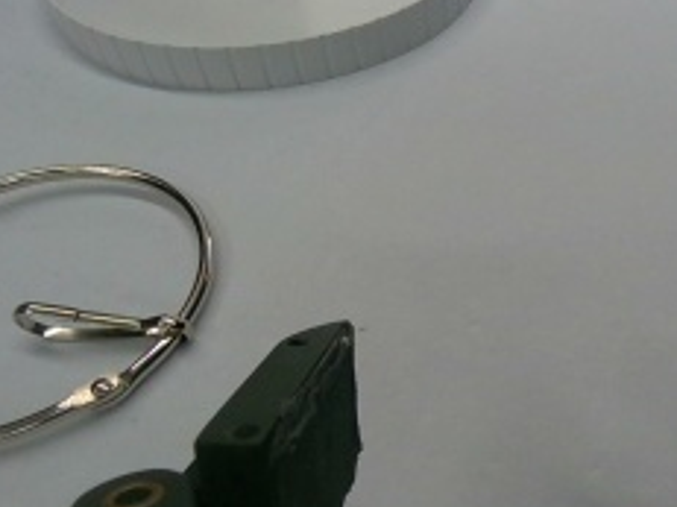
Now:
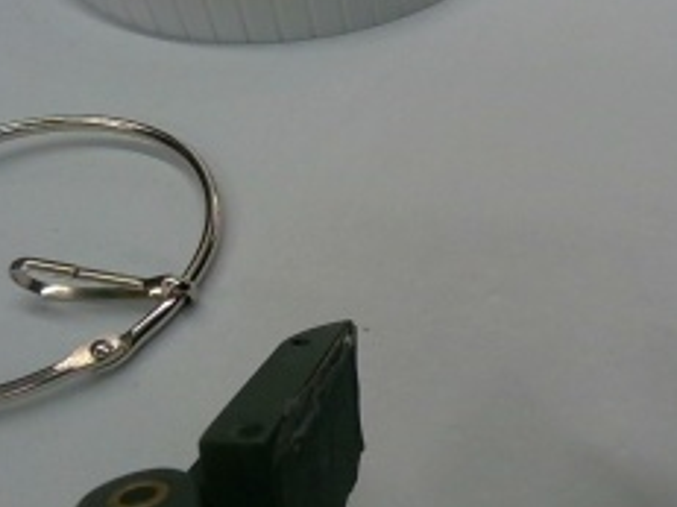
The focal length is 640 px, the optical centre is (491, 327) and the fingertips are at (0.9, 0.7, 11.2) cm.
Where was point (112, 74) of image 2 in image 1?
[111, 124]
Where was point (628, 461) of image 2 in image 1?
[613, 478]
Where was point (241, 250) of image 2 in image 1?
[234, 289]
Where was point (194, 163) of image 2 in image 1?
[188, 207]
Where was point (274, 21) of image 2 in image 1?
[262, 69]
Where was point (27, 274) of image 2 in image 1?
[31, 317]
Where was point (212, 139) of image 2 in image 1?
[206, 183]
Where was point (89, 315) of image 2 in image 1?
[90, 355]
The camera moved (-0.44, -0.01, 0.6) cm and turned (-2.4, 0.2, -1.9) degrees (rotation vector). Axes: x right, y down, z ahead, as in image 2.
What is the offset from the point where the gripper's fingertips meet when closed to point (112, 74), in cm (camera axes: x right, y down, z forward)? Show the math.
Match in image 1: (111, 124)
Lens distortion: small
Corrected for the turn = (111, 124) rotated by (2.4, -0.2, 1.9) degrees = (110, 81)
Shift in y = 81 - 74 = 7 px, too small to triangulate
Estimated depth ≈ 19.2 cm
Right of the camera ≈ -11.5 cm
Down from the camera ≈ -7.7 cm
Offset = (right, down, depth) - fingertips = (-11.5, -7.7, 19.2) - (0.9, 0.7, 11.2) = (-12.4, -8.4, 8.0) cm
If I closed now, would that point be between the fingertips? no
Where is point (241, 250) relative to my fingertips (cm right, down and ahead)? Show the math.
Match in image 1: (234, 289)
Lens distortion: small
Corrected for the turn = (234, 289) rotated by (2.4, -0.2, 1.9) degrees = (232, 253)
Shift in x = 232 - 241 = -9 px, too small to triangulate
Estimated depth ≈ 15.5 cm
Right of the camera = (x - centre x) * depth / focal length = (241 - 491) * 15.5 / 640 = -6.1 cm
Down from the camera = (y - centre y) * depth / focal length = (250 - 327) * 15.5 / 640 = -1.9 cm
Offset = (right, down, depth) - fingertips = (-6.1, -1.9, 15.5) - (0.9, 0.7, 11.2) = (-7.0, -2.6, 4.3) cm
If I closed now, would that point be between the fingertips? no
